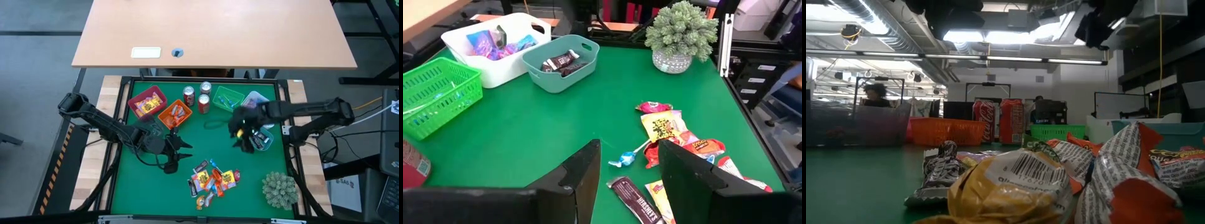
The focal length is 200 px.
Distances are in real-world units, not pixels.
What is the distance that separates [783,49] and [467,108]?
31.56 inches

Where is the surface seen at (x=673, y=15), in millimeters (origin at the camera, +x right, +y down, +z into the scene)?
(140, -200, 404)

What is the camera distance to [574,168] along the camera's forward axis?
0.230ft

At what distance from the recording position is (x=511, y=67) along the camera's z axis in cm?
41.9

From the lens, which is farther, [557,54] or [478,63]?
[557,54]

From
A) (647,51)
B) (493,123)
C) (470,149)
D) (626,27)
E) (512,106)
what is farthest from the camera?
(626,27)

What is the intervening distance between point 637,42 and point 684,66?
6.31 inches

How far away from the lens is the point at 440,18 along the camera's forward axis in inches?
25.29

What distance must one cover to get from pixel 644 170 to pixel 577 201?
10.22 inches

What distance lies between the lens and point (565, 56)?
477mm

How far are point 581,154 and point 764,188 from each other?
0.302 meters

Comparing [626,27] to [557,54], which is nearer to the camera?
[557,54]

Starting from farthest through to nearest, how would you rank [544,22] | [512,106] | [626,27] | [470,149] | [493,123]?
[626,27], [544,22], [512,106], [493,123], [470,149]

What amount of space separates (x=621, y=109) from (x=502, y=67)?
252 mm

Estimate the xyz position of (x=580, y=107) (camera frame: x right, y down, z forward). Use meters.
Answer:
(-0.046, -0.013, 0.391)

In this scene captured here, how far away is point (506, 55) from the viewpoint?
434 millimetres

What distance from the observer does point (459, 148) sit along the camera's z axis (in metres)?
0.317

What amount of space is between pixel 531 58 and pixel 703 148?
1.211ft

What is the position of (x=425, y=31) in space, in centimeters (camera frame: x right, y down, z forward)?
(-51.1, -23.5, 57.2)

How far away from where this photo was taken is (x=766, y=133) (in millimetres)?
1190

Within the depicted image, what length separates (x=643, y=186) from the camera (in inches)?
11.19

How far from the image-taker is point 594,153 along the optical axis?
0.085m

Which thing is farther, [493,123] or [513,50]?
[513,50]
